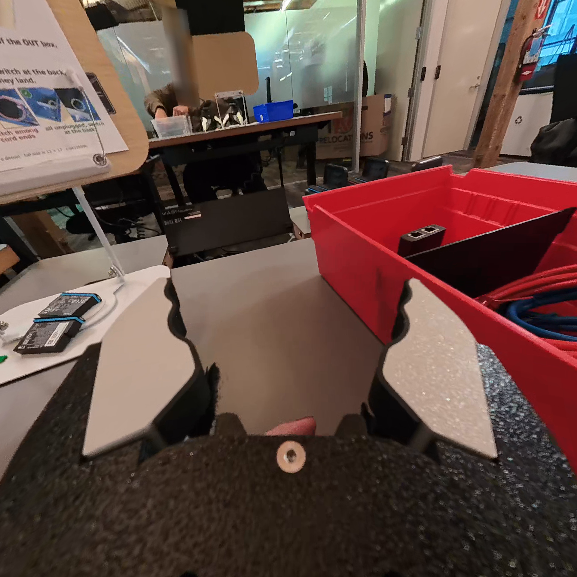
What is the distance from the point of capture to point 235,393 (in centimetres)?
20.2

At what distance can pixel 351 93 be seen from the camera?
11.134 feet

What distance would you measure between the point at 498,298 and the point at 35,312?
0.534 m

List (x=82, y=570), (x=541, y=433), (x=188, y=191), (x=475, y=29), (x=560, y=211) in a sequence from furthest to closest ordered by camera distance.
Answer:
(x=475, y=29), (x=188, y=191), (x=560, y=211), (x=541, y=433), (x=82, y=570)

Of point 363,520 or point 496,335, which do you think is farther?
point 496,335

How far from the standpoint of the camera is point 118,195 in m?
1.401

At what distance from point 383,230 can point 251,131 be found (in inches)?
53.82

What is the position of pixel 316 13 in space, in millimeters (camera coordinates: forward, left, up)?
(2884, -335, 3274)

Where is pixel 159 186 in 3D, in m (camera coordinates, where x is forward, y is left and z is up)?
(3.599, 1.924, 1.517)

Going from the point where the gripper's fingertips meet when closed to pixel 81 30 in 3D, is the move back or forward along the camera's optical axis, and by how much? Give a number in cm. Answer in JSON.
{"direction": "forward", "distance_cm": 11.7}

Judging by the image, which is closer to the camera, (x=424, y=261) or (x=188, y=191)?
(x=424, y=261)

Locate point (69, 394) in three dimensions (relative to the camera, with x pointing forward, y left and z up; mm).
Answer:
(65, 59, -28)

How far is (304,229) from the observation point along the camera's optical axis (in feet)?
1.534

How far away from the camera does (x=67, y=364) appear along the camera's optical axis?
250mm

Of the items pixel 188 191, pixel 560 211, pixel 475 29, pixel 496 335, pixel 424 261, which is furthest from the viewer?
pixel 475 29

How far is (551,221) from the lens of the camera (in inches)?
8.42

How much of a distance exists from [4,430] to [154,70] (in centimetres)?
384.2

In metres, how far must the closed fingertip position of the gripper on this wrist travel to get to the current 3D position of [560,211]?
0.253

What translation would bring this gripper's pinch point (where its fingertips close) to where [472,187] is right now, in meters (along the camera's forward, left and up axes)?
(0.154, -0.225, 0.114)

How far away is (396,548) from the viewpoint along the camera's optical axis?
0.127 feet

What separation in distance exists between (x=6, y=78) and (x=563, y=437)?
463 mm

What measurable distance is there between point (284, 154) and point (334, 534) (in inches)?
187.13

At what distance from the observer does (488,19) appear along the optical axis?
331.3 centimetres

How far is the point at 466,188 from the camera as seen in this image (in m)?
0.303

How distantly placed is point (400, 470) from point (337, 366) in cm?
16.8

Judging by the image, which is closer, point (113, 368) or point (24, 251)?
point (113, 368)

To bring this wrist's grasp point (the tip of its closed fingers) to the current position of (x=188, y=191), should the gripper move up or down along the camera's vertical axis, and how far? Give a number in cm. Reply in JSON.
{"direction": "up", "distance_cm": 74.6}
